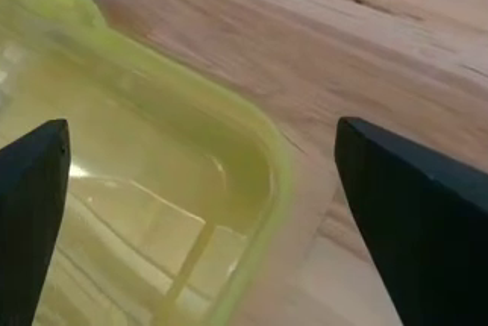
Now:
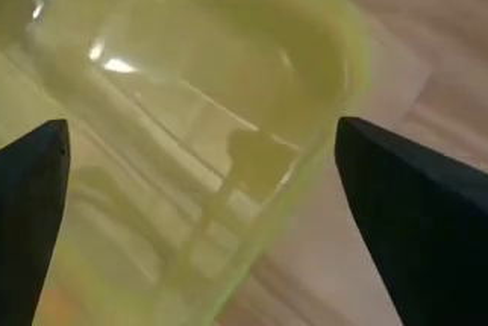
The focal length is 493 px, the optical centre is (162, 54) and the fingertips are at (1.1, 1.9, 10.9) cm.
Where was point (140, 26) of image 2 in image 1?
[88, 134]
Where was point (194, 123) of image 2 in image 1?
[146, 226]
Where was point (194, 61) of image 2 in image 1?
[140, 166]
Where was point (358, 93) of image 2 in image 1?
[284, 192]
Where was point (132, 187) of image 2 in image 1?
[86, 302]
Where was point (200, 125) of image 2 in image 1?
[152, 227]
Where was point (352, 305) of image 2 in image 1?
out of view
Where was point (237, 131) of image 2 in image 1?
[186, 226]
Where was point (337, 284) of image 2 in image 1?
out of view
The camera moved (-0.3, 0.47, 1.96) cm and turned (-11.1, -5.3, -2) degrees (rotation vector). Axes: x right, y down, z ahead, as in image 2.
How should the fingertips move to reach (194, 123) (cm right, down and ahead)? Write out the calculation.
Same point in image 1: (146, 226)
Lens distortion: small
With the camera's turn undone = (146, 226) rotated by (11.1, 5.3, 2) degrees = (187, 125)
Parallax in x = 187 - 194 = -7 px, too small to triangulate
Estimated depth: about 16.7 cm
Right of the camera = (x - centre x) * depth / focal length = (194 - 162) * 16.7 / 493 = 1.1 cm
Down from the camera = (y - centre y) * depth / focal length = (123 - 54) * 16.7 / 493 = 2.3 cm
From the fingertips = (right, down, depth) - fingertips = (1.1, 2.3, 16.7) - (1.1, 1.9, 10.9) = (0.0, 0.4, 5.8) cm
Would the fingertips close on that exact spot? no
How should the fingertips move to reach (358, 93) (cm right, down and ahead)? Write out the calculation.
Same point in image 1: (284, 192)
Lens distortion: small
With the camera's turn undone = (284, 192) rotated by (11.1, 5.3, 2) degrees = (325, 100)
Parallax in x = 325 - 358 = -33 px
Pixels from centre = 325 - 162 = 163 px
Depth = (focal length * move right - pixels from centre * move ahead) / parallax = (493 * (-0.3) - 163 * 1.96) / (-33) = (-147.9 - 319.48) / (-33) = -467.38 / (-33) = 14.2 cm
Right of the camera = (x - centre x) * depth / focal length = (358 - 162) * 14.2 / 493 = 5.6 cm
Down from the camera = (y - centre y) * depth / focal length = (93 - 54) * 14.2 / 493 = 1.1 cm
From the fingertips = (right, down, depth) - fingertips = (5.6, 1.1, 14.2) - (1.1, 1.9, 10.9) = (4.5, -0.8, 3.3) cm
Would the fingertips close on that exact spot? no
